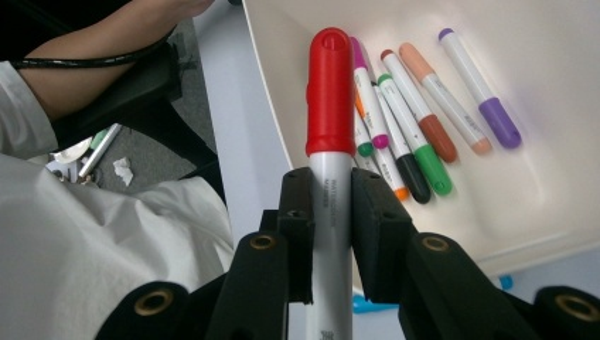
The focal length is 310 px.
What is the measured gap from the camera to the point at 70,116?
434 mm

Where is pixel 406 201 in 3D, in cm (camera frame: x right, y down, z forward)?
(10.0, 3.0, 28.6)

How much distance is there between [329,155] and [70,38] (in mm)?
437

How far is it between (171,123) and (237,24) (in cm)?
21.6

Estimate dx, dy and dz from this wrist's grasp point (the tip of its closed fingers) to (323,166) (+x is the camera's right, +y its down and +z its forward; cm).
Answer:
(-0.1, -0.8, -0.9)

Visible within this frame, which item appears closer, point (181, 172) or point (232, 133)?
point (232, 133)

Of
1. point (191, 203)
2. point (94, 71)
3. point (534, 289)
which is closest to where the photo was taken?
point (534, 289)

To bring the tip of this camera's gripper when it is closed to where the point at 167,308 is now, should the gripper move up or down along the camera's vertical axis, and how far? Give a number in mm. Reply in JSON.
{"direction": "down", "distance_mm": 18}

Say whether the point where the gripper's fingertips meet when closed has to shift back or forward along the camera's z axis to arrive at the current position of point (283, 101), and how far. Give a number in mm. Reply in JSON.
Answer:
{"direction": "forward", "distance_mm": 104}

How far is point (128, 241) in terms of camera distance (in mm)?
389

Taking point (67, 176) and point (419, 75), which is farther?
point (67, 176)

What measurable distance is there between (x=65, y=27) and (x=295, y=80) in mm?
373

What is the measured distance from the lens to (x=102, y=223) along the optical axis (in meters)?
0.379

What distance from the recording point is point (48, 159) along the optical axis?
1472mm

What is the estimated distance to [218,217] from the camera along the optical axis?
1.512ft

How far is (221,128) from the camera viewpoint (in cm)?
39.0

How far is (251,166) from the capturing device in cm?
36.2

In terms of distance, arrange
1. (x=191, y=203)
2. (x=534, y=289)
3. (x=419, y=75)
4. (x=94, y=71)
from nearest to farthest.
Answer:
(x=534, y=289) → (x=419, y=75) → (x=94, y=71) → (x=191, y=203)

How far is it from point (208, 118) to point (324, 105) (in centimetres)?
124.1

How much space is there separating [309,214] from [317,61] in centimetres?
6.9

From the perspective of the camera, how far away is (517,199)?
257 mm

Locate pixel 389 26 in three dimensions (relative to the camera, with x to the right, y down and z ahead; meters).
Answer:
(0.095, -0.151, 0.323)

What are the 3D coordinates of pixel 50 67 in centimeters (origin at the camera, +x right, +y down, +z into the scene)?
(-31.1, -12.8, 38.0)

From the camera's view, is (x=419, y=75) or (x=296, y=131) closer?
(x=296, y=131)

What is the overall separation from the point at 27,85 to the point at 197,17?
23.4 centimetres

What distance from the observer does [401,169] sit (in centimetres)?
28.4

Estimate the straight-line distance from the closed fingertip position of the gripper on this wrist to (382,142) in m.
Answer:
0.194
